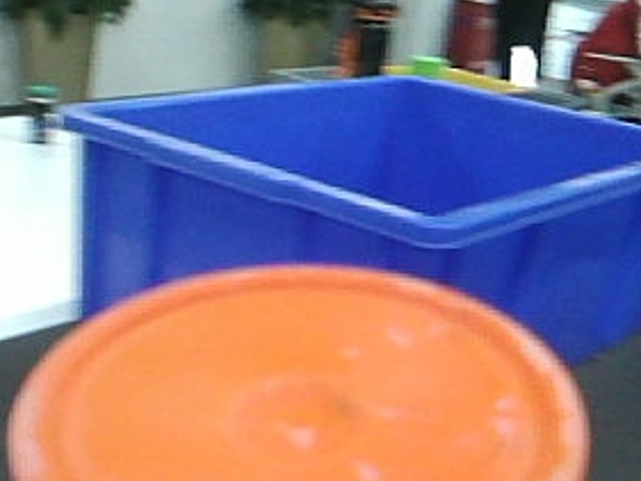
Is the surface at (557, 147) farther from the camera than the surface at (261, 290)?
yep
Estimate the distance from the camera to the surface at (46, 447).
8.8 centimetres or so.
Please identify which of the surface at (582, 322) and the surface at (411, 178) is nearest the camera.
The surface at (582, 322) is nearer.
